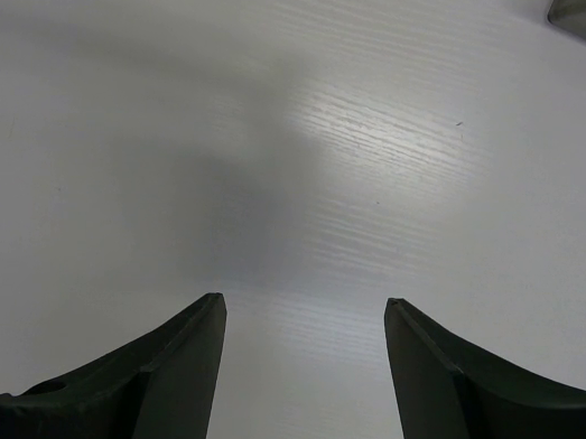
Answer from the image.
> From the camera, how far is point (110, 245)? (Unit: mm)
260
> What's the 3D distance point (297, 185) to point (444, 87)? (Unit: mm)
99
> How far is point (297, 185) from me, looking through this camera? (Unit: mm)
257
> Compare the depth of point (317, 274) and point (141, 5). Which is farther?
point (317, 274)
